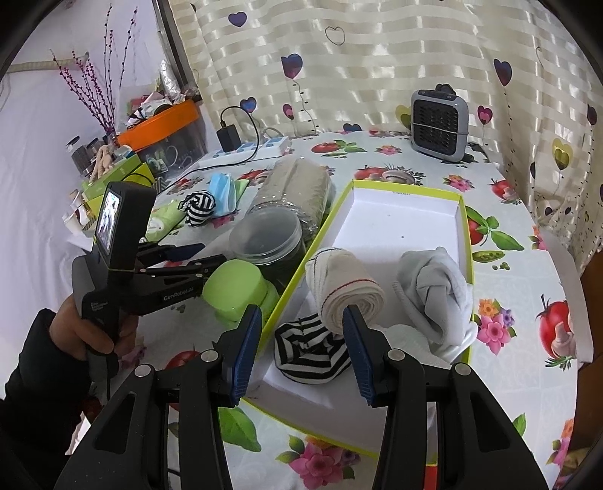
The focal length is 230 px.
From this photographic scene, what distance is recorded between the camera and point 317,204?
10.10 inches

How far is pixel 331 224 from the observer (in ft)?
0.832

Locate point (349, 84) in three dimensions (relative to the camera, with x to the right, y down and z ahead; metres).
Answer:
(0.116, -0.393, 0.427)

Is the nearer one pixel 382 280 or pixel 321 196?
pixel 382 280

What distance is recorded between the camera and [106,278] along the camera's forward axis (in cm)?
13.0

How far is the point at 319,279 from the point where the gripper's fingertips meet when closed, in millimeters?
45

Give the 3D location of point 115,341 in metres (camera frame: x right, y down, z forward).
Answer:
(-0.180, 0.087, 0.161)

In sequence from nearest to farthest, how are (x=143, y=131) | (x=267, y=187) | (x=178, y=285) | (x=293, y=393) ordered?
1. (x=293, y=393)
2. (x=178, y=285)
3. (x=267, y=187)
4. (x=143, y=131)

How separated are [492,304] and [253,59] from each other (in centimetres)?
67.3

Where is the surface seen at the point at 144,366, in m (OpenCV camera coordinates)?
(-0.058, 0.042, 0.064)

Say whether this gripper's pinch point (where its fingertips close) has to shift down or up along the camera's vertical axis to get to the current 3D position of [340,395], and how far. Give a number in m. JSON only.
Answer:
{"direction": "down", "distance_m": 0.071}

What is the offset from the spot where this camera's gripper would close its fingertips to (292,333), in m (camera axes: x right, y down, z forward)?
(-0.007, 0.023, 0.038)

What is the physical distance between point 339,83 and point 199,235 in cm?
45.5

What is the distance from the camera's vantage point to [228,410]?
157 mm

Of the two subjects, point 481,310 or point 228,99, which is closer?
point 481,310

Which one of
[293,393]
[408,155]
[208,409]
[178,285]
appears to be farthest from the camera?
[408,155]

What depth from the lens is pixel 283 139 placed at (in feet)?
1.694

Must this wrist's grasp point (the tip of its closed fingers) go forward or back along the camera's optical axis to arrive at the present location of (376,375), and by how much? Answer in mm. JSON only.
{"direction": "back", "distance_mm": 59}

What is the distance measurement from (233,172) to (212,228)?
0.688 ft

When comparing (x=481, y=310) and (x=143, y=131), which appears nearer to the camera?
(x=481, y=310)

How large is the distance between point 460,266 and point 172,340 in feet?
1.040

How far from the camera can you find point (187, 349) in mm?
207

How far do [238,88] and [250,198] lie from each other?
15.11 inches

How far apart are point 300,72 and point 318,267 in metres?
0.507

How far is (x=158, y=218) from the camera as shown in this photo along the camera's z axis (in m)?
0.374

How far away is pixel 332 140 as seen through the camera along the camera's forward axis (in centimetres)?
51.4

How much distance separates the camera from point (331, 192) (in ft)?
1.094
